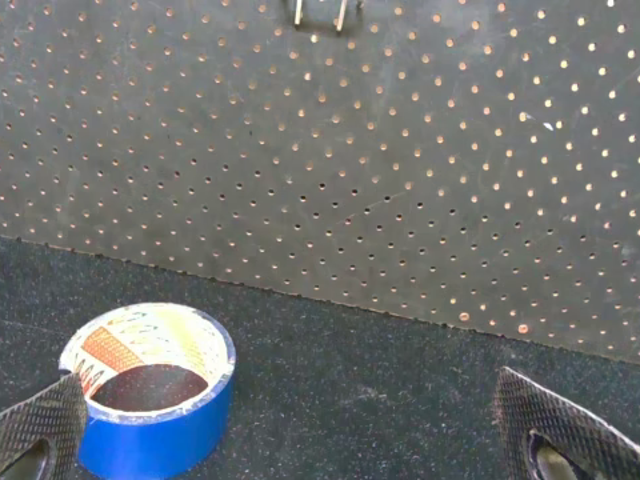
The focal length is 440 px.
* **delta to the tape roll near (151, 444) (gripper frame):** Left 7.0 centimeters / down 11.5 centimeters / forward 6.7 centimeters.
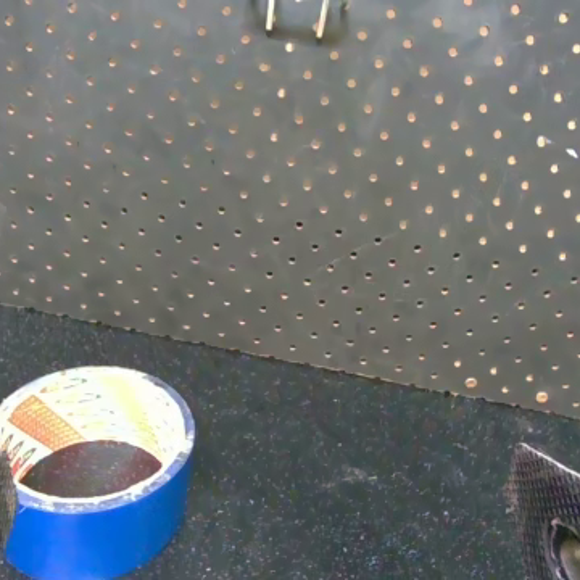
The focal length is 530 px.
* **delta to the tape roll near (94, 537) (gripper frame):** Left 7.0 centimeters / down 11.5 centimeters / forward 6.8 centimeters.
